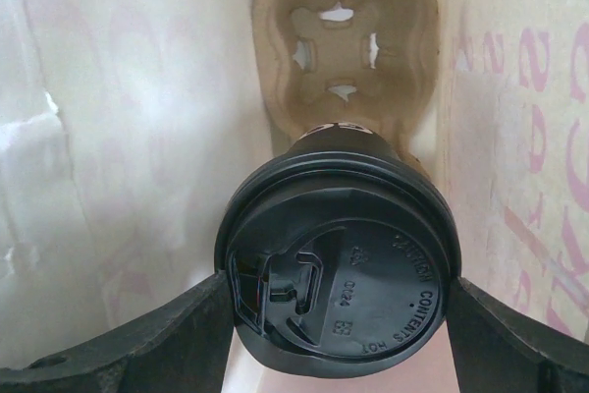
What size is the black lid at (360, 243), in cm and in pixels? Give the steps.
True size ≈ 8.0 cm
Edge pixels: (238, 330), (435, 190)
Size in the image = √((435 - 238)² + (330 - 190)²) = 242 px
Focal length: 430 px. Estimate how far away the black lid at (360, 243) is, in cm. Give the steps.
Distance = focal length × true size / size in the image = 430 × 8.0 / 242 = 14.2 cm
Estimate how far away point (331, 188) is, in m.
0.126
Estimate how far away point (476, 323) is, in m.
0.111
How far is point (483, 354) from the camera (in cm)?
10.7
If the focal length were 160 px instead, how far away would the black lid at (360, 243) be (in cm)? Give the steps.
Distance = focal length × true size / size in the image = 160 × 8.0 / 242 = 5.3 cm
